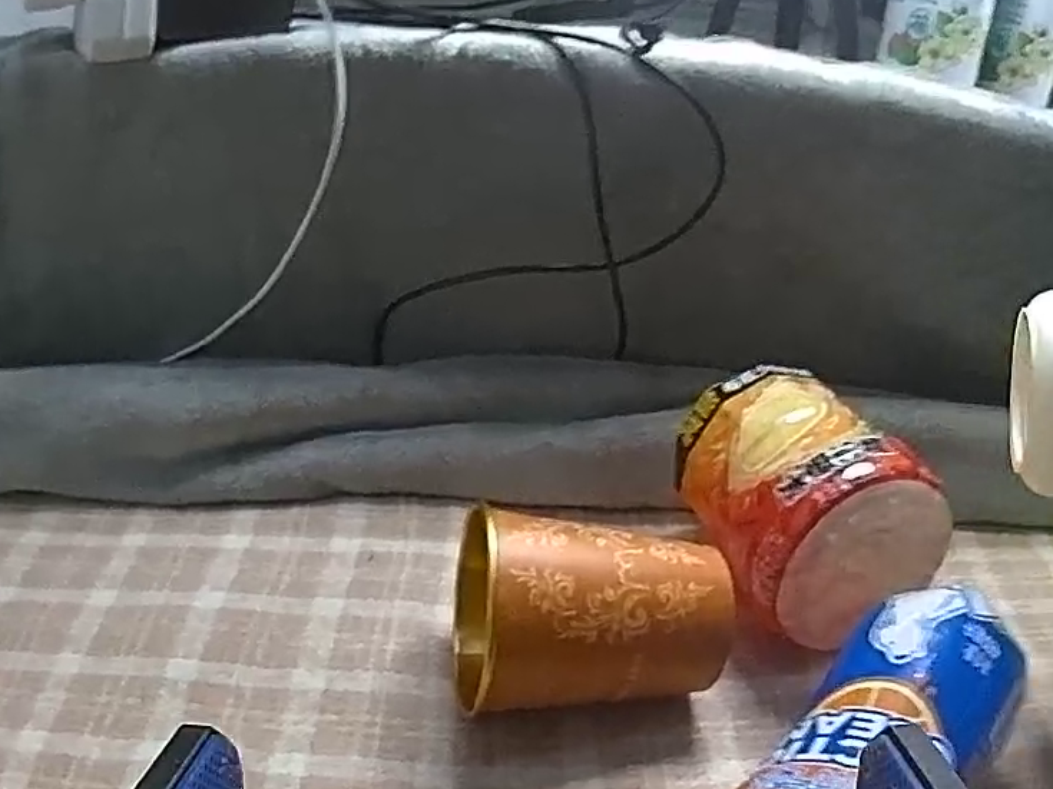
Splitting the picture with one vertical line so the blue bottle @ (944, 670) and the orange patterned cup land on different sides, which side gets the orange patterned cup: left or right? Answer in JSON. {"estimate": "left"}
If the wrist turned the camera toward the blue bottle @ (944, 670), would it be turning left or right? Answer in JSON. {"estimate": "right"}
Which thirds line would the red-and-orange container @ (803, 504) have to cross the centre of the frame to reach: right or left? Answer in JSON. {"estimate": "left"}
